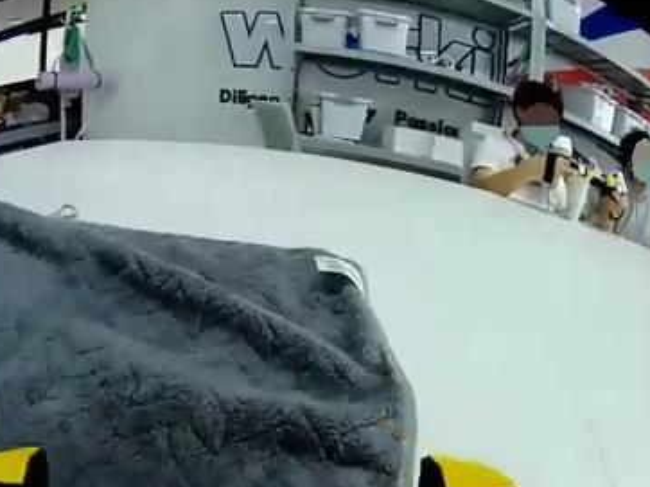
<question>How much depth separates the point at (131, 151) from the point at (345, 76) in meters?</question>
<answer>1.633 meters.</answer>
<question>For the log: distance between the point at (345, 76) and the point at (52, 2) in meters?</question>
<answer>About 2.978 meters apart.</answer>
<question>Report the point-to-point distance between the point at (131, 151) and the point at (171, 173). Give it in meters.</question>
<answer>0.339 meters</answer>
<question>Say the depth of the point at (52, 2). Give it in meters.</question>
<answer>I'd say 2.440 meters.</answer>
